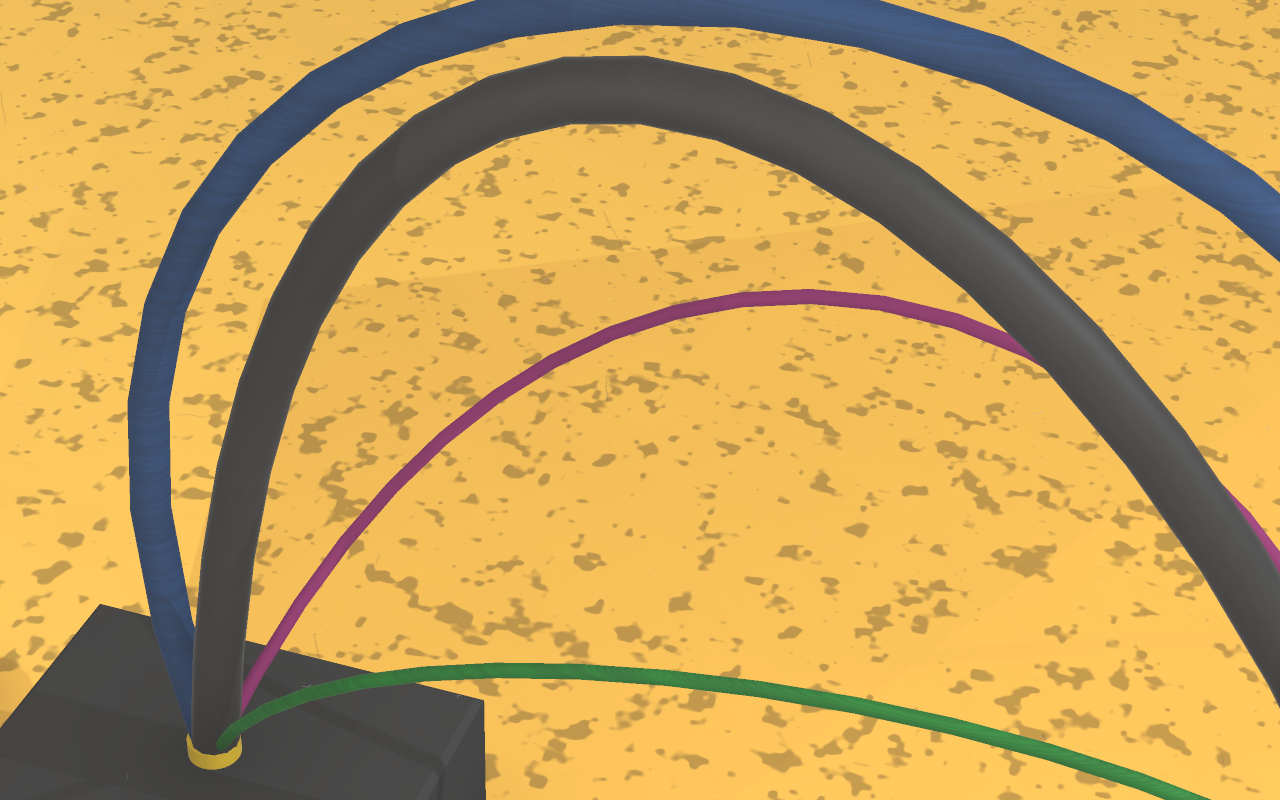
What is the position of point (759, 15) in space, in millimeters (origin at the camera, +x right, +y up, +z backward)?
(25, 80, -503)

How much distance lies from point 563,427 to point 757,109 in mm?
434

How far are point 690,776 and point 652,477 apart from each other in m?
0.15

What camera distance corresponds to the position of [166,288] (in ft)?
1.93

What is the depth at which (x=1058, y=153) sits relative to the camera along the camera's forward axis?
1.05 meters

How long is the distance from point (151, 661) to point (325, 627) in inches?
4.04

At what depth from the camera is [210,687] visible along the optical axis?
2.082ft

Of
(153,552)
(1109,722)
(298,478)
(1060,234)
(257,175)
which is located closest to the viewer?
(257,175)

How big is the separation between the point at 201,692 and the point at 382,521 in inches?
7.76

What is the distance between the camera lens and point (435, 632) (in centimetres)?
78.3

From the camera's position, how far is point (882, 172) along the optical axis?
446mm

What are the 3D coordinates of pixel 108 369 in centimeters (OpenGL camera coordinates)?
(-19.7, 1.1, -89.8)

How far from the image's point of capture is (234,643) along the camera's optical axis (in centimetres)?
62.5

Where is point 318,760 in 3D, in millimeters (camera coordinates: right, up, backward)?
(-87, -98, -657)

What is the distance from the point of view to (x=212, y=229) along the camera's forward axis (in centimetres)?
57.7

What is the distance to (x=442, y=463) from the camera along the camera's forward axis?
33.73 inches

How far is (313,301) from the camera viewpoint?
53.5 centimetres

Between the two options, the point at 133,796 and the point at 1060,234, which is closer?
the point at 133,796

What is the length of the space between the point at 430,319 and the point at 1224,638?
12.76 inches

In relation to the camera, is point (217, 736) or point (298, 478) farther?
point (298, 478)

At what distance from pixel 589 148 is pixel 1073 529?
0.31 m

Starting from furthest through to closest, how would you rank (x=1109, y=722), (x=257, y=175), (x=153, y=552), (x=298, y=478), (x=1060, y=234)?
(x=1060, y=234) > (x=298, y=478) > (x=1109, y=722) > (x=153, y=552) > (x=257, y=175)
